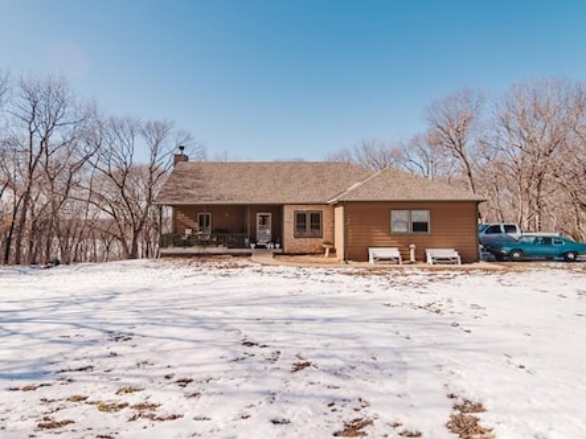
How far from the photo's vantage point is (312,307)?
26.8ft

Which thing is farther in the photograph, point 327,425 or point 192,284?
point 192,284

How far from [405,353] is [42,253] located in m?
36.2

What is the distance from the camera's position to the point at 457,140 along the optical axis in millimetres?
35260

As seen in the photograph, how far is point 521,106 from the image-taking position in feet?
103

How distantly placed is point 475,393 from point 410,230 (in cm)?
1377

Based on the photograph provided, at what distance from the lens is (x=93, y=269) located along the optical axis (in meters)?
15.3

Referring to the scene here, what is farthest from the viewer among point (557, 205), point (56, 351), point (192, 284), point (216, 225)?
point (557, 205)

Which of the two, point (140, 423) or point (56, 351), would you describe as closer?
point (140, 423)

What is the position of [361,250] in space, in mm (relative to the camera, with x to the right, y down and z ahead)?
(3111, 1381, 17599)

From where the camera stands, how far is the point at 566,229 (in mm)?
36297

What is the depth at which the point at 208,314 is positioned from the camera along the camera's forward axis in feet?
24.4

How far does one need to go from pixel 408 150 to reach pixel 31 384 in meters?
43.1

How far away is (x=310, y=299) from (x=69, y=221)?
31.5m

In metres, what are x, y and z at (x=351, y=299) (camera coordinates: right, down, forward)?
(1.36, 1.87, 9.16)

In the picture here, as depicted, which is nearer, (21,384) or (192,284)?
(21,384)

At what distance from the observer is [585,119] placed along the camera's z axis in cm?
2908

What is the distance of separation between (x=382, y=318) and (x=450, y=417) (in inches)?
138

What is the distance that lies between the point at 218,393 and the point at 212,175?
1974cm

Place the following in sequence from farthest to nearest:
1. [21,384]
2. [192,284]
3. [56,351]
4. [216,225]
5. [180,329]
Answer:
[216,225], [192,284], [180,329], [56,351], [21,384]

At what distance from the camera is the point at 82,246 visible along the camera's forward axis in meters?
39.8

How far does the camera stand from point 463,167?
3579cm

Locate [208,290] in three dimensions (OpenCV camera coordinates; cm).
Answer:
(-227, 187, 1019)
